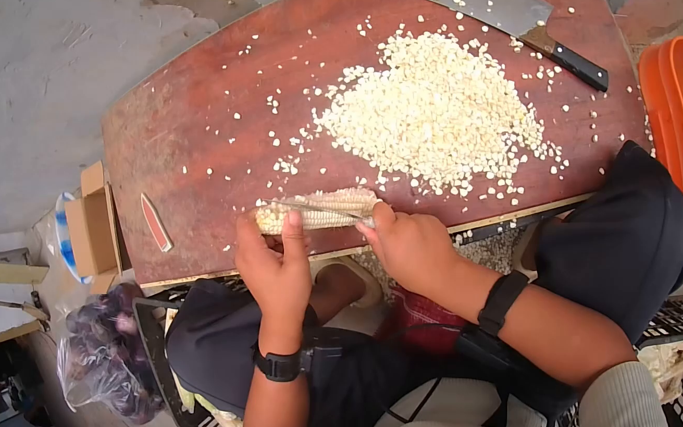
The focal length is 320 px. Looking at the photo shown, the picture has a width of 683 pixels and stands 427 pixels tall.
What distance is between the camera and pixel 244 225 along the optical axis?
30.1 cm

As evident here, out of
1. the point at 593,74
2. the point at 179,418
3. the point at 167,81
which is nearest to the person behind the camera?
the point at 593,74

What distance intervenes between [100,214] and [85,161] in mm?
219

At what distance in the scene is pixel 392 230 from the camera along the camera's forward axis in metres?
0.32

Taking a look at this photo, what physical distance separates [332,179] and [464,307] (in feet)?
0.78

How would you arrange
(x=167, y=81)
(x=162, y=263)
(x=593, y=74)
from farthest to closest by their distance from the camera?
1. (x=162, y=263)
2. (x=167, y=81)
3. (x=593, y=74)

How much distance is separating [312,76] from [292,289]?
0.942 feet

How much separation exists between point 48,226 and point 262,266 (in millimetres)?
1742

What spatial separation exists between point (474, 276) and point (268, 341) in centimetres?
22.6

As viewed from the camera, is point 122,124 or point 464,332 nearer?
point 464,332

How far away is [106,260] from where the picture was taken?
776 mm

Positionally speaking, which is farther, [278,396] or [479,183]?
[479,183]

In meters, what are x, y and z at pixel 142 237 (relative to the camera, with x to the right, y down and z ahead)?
(-0.398, 0.048, 0.550)

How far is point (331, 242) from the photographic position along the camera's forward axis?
1.460ft

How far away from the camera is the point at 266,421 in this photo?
0.30 m

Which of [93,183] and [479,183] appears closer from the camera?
[479,183]

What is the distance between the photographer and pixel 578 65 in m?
0.30

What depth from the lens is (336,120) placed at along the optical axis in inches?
16.22

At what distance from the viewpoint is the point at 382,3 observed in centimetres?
36.9

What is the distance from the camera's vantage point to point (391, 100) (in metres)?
0.38

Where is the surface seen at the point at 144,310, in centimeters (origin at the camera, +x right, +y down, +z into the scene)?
(-48.6, 24.2, 65.7)

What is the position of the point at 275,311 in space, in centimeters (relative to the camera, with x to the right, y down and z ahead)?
(-6.5, 9.7, 30.2)

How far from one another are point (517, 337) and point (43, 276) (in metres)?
2.45
